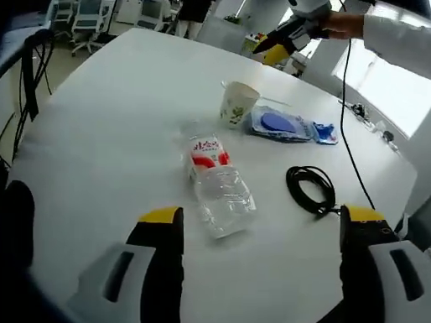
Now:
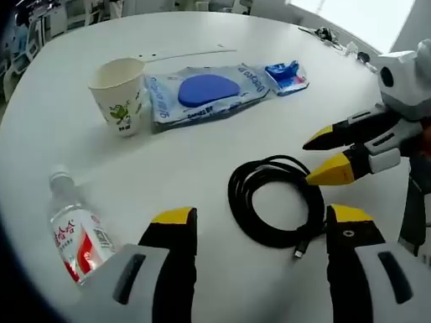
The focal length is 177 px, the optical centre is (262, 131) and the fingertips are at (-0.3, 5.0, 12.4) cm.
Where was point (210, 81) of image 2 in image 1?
[279, 119]
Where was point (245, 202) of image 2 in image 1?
[295, 182]
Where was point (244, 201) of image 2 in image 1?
[295, 182]
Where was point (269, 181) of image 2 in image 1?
[307, 180]
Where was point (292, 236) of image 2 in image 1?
[318, 205]
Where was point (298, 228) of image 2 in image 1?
[321, 202]
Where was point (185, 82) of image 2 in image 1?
[265, 114]
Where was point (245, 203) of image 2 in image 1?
[296, 183]
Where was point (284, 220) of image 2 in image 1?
[315, 197]
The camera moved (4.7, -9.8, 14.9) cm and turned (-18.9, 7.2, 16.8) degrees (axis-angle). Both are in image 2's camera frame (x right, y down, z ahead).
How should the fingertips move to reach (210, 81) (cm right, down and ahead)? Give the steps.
In image 1: (279, 119)
Lens distortion: too large to triangulate
Estimated depth ≈ 28.7 cm
Right of the camera ≈ -9.0 cm
Down from the camera ≈ -8.5 cm
From the fingertips = (right, down, depth) − fingertips = (-9.0, -8.5, 28.7) − (-0.3, 5.0, 12.4) = (-8.7, -13.5, 16.3) cm
Between the fingers? no
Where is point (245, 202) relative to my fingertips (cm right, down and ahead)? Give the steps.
In image 1: (295, 182)
Lens distortion: small
Without the rotation = (295, 182) rotated by (18.9, -7.2, -16.8) degrees = (276, 115)
Shift in y = 115 − 202 = -87 px
Pixels from centre = 115 − 131 = -16 px
Depth = (focal length × move down − pixels from centre × move ahead) / shift = (177 × (-9.8) − (-16) × 14.9) / (-87) = (-1734.6 − (-238.4)) / (-87) = -1496.2 / (-87) = 17.2 cm
Right of the camera ≈ -1.7 cm
Down from the camera ≈ 7.3 cm
From the fingertips = (right, down, depth) − fingertips = (-1.7, 7.3, 17.2) − (-0.3, 5.0, 12.4) = (-1.4, 2.3, 4.8) cm
Between the fingers? no
